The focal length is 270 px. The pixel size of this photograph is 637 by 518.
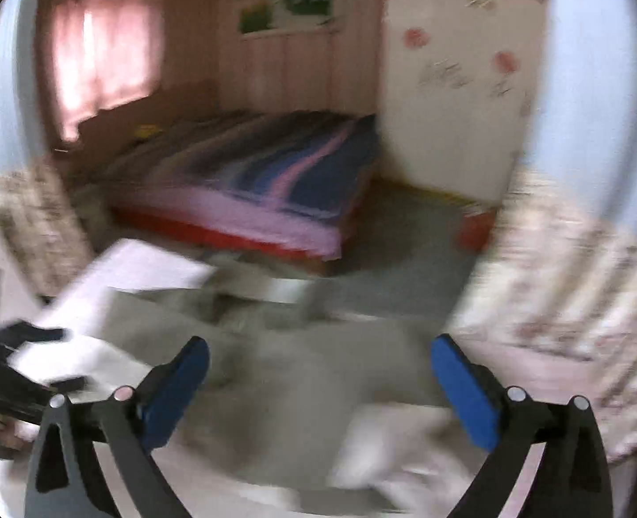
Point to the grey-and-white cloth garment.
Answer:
(300, 365)

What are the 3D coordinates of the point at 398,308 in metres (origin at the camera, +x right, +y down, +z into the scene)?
(0.425, 0.264, 1.381)

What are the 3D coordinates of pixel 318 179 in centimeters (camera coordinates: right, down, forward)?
(0.1, -39.1, 129.5)

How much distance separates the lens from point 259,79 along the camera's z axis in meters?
2.755

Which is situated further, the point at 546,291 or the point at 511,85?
the point at 511,85

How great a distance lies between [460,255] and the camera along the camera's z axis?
1.725 meters

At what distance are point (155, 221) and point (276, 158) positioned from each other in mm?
1000

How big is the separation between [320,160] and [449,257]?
1.064 meters

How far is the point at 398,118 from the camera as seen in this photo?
2.087 m

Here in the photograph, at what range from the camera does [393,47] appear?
1.701 m

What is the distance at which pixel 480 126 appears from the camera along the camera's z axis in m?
1.832

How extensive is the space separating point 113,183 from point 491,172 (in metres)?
3.197

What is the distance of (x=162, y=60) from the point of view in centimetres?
204.4

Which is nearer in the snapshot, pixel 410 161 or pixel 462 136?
pixel 462 136

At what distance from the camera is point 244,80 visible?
2.807 m

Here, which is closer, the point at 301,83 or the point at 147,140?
the point at 147,140

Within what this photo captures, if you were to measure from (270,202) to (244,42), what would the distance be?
2740 mm

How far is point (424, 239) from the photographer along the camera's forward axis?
1851mm
